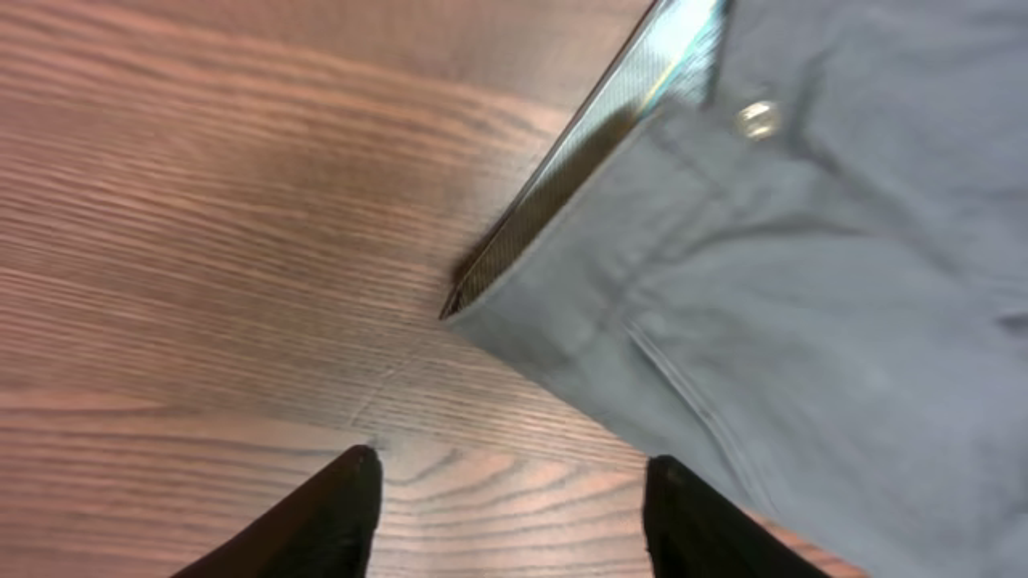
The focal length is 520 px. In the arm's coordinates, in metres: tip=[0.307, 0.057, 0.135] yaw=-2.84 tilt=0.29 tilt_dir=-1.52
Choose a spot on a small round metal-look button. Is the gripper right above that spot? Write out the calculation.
Small round metal-look button: at (758, 119)
Spot straight below the gripper: (489, 309)
Offset right in the image ≈ 0.119 m
Offset up in the image ≈ 0.087 m
Image right, in the arm's axes = (cos(yaw), sin(yaw)) = (cos(-2.84), sin(-2.84)) = (-0.955, -0.297)
Image up, in the arm's axes = (-sin(yaw), cos(yaw)) = (0.297, -0.955)
Move = offset right × image right + offset up × image up = 0.119 × (-0.955, -0.297) + 0.087 × (0.297, -0.955) = (-0.088, -0.118) m
New position = tip + move = (0.307, 0.057) + (-0.088, -0.118) = (0.219, -0.061) m
Length of the move = √((-0.088)² + (-0.118)²) = 0.147 m
Lined up (within 0.02 m)? 0.147 ≥ 0.02, so no
